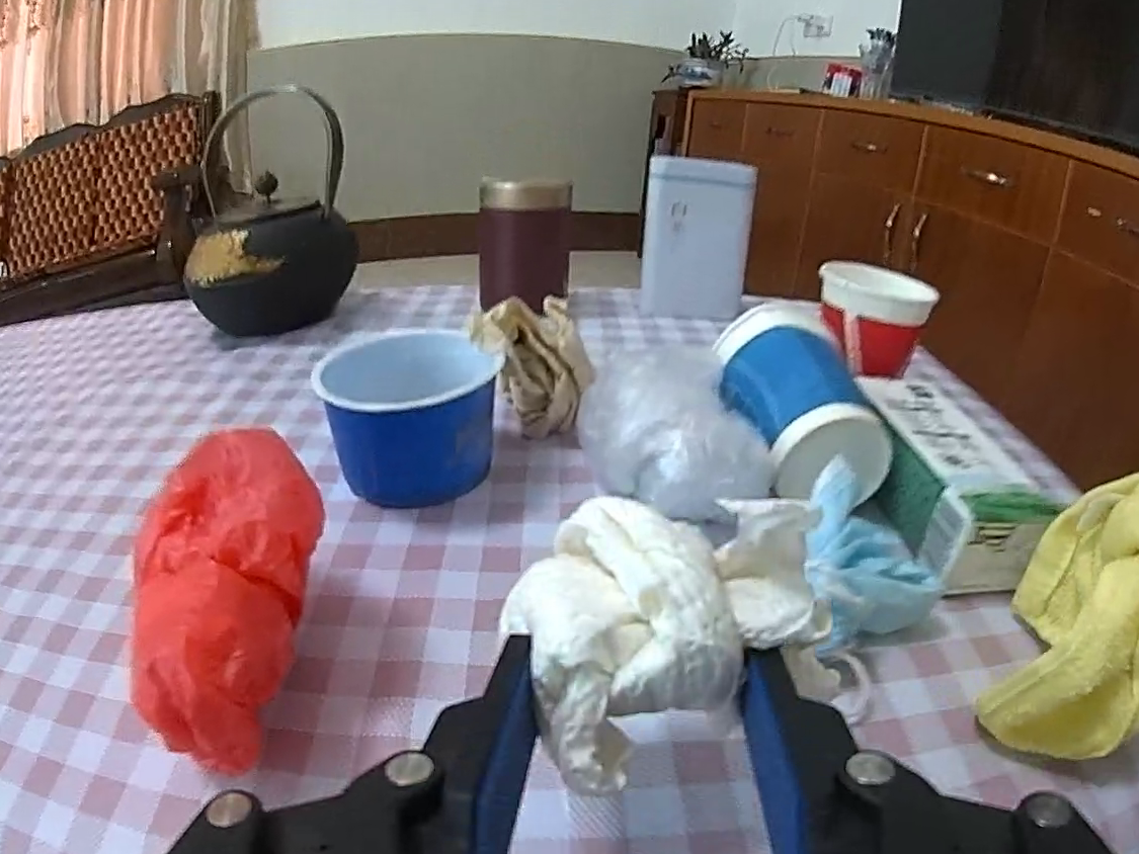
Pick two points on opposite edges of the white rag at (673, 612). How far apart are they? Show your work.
True size ~ 4.3 cm
Opposite edges: (631, 500), (711, 711)
Size in the image = sqrt((711 - 631)**2 + (711 - 500)**2) = 226 px
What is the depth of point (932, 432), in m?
0.253
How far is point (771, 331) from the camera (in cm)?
26.8
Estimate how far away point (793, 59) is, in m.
1.848
